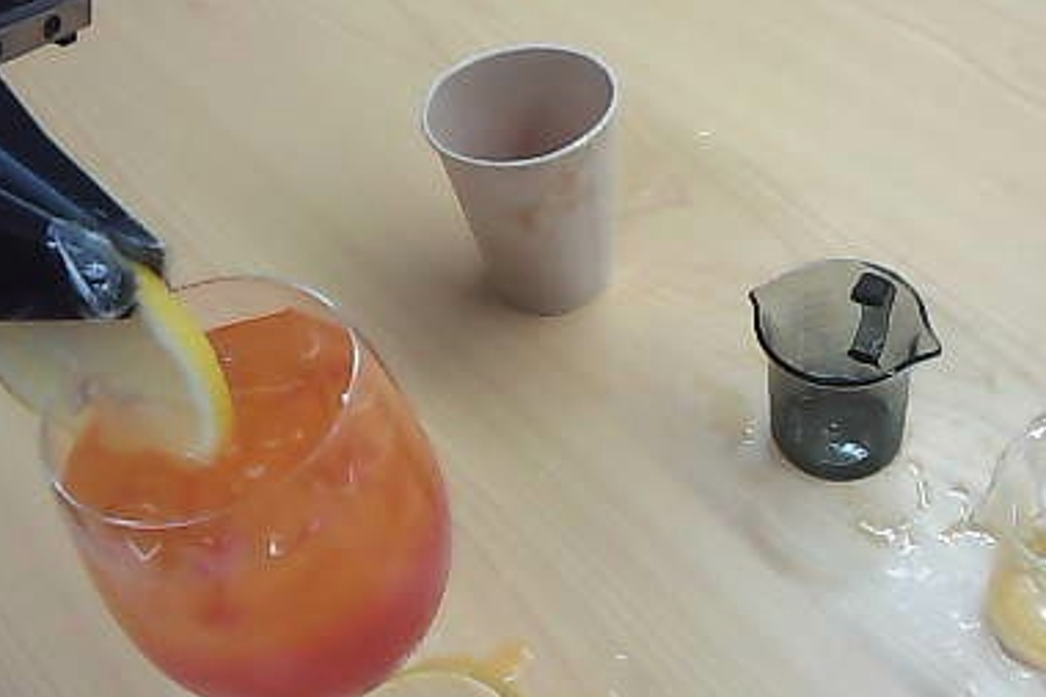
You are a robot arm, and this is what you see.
For the lemon slice to get to the paper cup, it must be dragged across the image to the right.
Camera depth of the paper cup relative to the lemon slice: farther.
In this shot, the vertical image direction of the paper cup with respect to the lemon slice is up.
